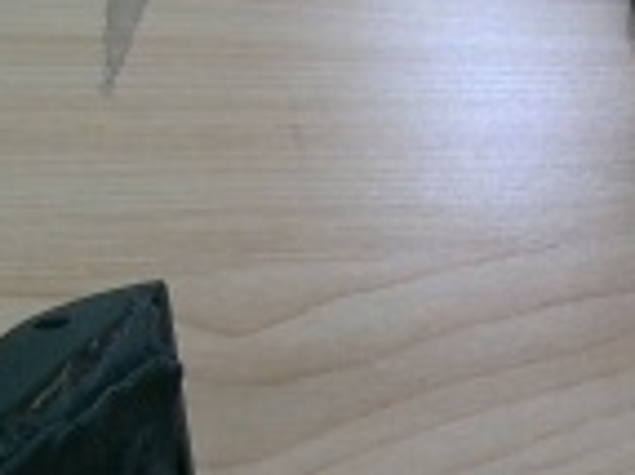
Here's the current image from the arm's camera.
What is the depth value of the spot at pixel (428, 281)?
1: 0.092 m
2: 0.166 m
2

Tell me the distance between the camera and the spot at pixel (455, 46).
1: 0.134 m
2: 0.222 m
2

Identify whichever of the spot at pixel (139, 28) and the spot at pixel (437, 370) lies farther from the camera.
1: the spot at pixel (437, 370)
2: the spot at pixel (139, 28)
2

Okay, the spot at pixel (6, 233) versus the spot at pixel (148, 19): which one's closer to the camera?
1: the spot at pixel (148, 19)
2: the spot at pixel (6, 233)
2

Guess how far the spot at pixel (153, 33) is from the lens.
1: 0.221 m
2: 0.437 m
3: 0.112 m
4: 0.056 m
1

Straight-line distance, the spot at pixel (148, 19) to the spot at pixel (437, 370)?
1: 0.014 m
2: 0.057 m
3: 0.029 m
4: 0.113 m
4

